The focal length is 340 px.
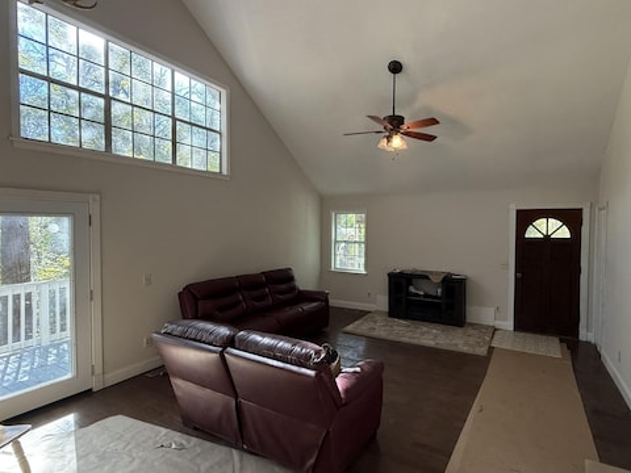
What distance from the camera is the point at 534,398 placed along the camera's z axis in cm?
325

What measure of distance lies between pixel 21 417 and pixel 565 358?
5937 millimetres

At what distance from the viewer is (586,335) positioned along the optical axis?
4.92 meters

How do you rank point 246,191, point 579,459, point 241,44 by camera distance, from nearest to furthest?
point 579,459 < point 241,44 < point 246,191

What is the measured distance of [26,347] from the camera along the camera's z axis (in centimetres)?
334

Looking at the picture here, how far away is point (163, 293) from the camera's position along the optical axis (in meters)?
4.39

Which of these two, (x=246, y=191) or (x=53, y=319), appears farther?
(x=246, y=191)

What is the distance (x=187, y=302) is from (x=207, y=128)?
8.06 ft

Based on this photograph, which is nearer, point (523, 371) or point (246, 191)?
point (523, 371)

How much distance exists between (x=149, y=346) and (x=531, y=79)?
5472 millimetres

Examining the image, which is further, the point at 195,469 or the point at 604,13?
the point at 604,13

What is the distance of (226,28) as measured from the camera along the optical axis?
4.55 metres

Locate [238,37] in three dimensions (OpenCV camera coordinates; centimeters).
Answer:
(-98, -261, 461)

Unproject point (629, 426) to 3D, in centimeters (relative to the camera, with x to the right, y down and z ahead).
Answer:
(273, 165, 273)

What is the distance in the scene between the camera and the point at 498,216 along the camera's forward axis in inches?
225

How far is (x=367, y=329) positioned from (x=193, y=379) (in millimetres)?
3442

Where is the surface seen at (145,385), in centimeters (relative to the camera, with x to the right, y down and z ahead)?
(-179, 159, 384)

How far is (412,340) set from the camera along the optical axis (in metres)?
5.07

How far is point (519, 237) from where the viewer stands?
5509 millimetres

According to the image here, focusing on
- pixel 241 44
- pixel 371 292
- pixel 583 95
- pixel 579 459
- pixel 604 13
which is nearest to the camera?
pixel 579 459

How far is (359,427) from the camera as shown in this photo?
2.45 metres

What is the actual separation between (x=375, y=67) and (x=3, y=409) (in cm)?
503

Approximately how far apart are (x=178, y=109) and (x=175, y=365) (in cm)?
332
